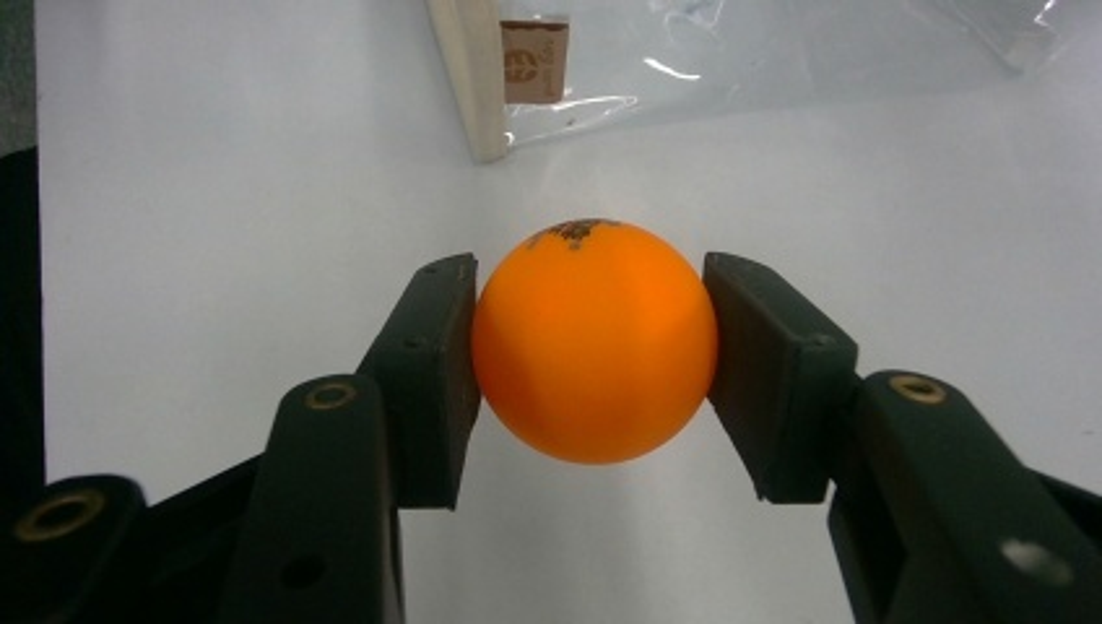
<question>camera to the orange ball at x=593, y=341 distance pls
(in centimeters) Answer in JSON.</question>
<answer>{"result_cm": 8.6}</answer>
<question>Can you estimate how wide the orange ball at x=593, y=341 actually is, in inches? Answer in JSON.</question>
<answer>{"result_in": 1.6}</answer>
